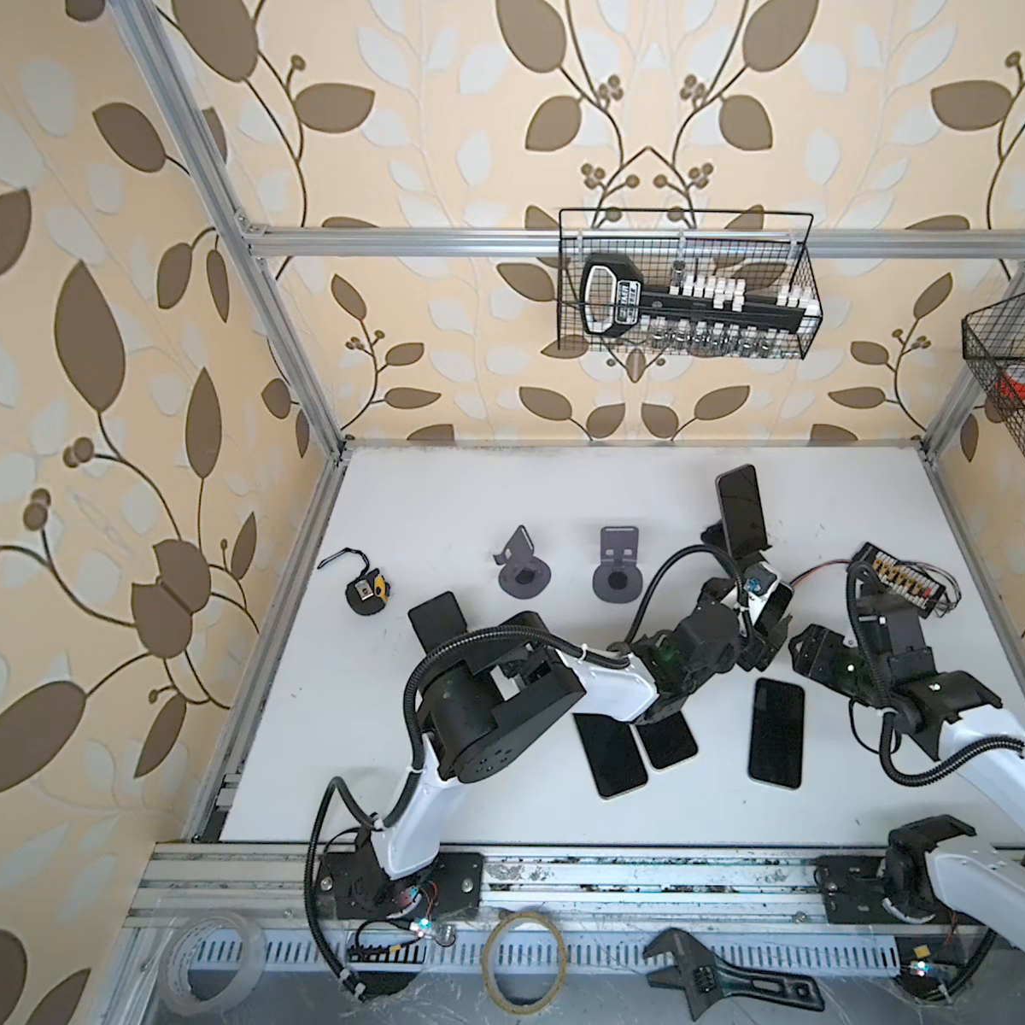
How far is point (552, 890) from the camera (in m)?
0.762
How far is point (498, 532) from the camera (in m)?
0.984
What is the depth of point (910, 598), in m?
0.996
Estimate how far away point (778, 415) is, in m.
1.215
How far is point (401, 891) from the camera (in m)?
0.647
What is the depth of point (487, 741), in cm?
50.4
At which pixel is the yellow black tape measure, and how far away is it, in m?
(374, 589), 0.988 m
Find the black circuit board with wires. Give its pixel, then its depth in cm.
(928, 582), 101.2 cm
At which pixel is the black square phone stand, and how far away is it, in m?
(438, 620), 0.881 m
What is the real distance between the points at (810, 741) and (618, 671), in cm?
39.9
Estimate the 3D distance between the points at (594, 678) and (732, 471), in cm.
48.4
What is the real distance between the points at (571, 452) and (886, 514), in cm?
59.8
